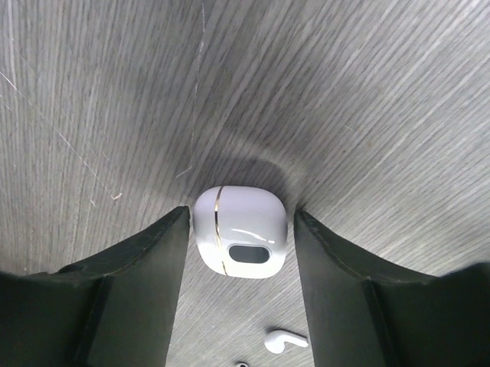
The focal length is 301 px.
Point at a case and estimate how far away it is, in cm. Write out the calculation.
Pixel: (239, 231)
Edge pixels: (193, 232), (287, 232)
Size in the image = 287 - 193 = 94 px
Physical size: about 4.3 cm
Depth = focal length * physical size / size in the image = 301 * 4.3 / 94 = 13.8 cm
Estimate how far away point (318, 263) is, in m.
0.099
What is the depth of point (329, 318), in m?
0.086
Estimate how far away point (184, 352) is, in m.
0.283
